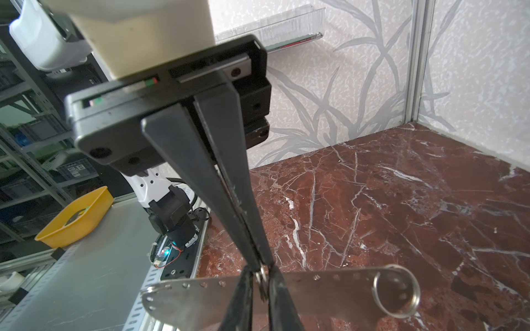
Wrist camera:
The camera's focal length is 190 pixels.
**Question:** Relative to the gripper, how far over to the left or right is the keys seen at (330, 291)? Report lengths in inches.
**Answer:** right by 1.6 inches

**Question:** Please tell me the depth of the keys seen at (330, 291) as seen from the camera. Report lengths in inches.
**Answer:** approx. 4.1 inches

